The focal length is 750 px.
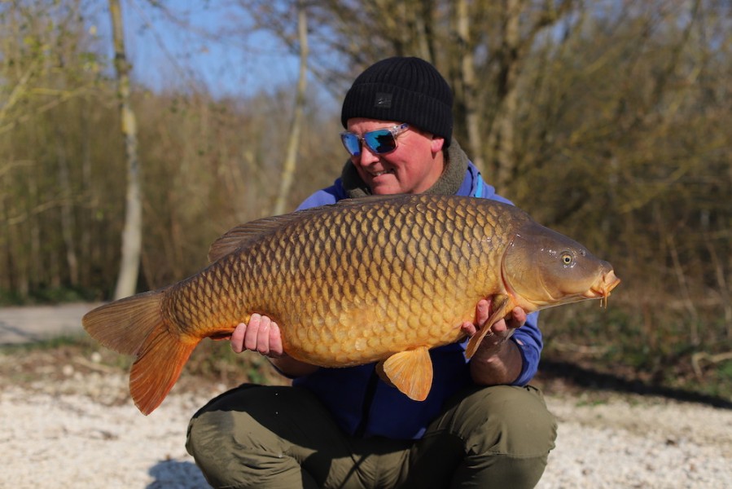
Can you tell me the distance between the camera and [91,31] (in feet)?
14.7

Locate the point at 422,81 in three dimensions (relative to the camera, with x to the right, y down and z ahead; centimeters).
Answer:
(16, -45, 210)

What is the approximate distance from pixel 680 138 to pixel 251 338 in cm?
534

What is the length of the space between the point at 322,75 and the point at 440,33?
1189 millimetres

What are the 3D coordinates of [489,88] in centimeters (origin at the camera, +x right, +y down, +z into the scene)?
(110, -138, 668)

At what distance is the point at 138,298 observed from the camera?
1790mm

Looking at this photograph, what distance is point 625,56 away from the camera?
21.1ft

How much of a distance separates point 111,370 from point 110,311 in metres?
3.21

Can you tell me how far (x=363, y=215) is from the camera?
165cm

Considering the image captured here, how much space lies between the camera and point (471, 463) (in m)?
1.83

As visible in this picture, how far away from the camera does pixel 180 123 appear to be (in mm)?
7105

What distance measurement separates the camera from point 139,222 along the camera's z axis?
5.70 m

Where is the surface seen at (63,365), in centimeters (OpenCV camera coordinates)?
(-197, 79, 489)

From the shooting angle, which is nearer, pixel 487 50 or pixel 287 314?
pixel 287 314

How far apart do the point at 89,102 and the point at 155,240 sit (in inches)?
197

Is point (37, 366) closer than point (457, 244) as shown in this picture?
No

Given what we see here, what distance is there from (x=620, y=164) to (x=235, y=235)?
186 inches

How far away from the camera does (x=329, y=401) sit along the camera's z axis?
2064mm

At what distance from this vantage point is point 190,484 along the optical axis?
2.64 m

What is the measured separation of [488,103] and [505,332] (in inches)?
207

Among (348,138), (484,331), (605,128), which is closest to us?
(484,331)

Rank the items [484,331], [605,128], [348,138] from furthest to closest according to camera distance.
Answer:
[605,128] > [348,138] > [484,331]

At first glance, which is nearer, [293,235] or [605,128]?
[293,235]
